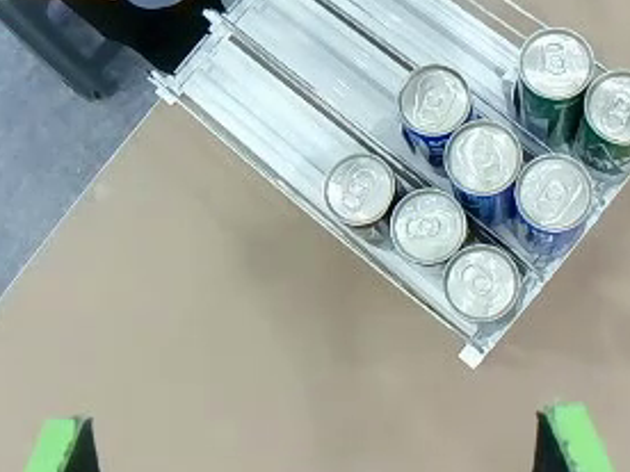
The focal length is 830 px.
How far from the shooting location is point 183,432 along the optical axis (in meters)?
0.701

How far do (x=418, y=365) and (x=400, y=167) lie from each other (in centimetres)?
16.6

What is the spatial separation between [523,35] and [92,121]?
4.279 ft

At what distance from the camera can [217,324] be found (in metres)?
0.707

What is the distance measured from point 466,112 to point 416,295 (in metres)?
0.181

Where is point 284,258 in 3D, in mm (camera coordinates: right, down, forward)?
(-26, 20, 701)

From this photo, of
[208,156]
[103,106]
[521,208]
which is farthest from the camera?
[103,106]

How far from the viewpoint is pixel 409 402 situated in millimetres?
660

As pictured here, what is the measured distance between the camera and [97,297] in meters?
0.738

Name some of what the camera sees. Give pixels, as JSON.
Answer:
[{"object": "rack", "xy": [384, 108]}]

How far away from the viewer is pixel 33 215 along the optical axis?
5.842 feet

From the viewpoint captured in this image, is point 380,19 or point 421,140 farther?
point 380,19

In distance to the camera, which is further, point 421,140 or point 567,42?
point 421,140

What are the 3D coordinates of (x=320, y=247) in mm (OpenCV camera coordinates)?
(5, 10, 695)

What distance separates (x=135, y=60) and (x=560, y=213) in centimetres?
143.1

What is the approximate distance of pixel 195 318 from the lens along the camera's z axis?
28.05 inches

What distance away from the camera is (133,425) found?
712mm

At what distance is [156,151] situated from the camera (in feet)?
2.440
